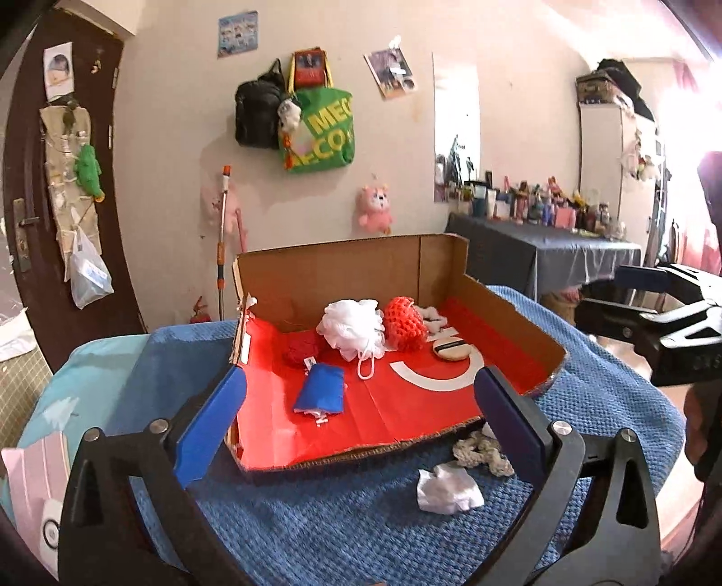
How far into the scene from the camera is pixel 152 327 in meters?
1.334

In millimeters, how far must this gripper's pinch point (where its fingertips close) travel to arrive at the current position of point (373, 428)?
167

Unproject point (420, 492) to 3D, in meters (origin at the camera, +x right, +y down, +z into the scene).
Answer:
(0.051, 0.167, 0.179)

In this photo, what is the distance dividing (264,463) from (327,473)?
5.7 cm

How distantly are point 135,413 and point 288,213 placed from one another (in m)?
1.145

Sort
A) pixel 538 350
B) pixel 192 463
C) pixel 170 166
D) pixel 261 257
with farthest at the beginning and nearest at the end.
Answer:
1. pixel 170 166
2. pixel 261 257
3. pixel 538 350
4. pixel 192 463

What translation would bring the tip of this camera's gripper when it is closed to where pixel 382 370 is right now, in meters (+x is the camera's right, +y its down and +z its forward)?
(0.031, 0.069, 0.210)

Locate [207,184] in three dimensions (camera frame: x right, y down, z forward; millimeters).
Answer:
(-714, -491, 1120)

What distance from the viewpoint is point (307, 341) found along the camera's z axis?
357 mm

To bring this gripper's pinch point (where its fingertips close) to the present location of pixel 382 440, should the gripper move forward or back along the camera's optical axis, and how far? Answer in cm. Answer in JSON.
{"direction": "forward", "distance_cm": 11.1}

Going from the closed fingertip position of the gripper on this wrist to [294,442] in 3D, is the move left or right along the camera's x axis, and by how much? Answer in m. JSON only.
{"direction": "left", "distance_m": 0.061}

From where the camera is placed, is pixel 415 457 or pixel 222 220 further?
pixel 222 220

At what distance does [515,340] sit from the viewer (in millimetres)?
334

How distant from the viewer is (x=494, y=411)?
0.087 m

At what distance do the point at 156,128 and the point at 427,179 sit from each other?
143.1cm

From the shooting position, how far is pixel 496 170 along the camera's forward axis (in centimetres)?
138.4

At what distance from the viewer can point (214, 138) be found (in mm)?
1039

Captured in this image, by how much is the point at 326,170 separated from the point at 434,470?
4.136ft

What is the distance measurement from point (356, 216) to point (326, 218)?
151mm

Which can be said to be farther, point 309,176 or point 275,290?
point 309,176

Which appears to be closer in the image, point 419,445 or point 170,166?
point 419,445

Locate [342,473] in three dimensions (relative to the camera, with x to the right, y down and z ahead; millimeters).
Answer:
(-14, 167, 210)

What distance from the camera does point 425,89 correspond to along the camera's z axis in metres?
1.137

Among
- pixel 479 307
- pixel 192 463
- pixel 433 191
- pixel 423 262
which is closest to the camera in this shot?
pixel 192 463

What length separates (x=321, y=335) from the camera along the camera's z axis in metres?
0.376

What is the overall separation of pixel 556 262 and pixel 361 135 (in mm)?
1021

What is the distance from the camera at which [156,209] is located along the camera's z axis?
1097mm
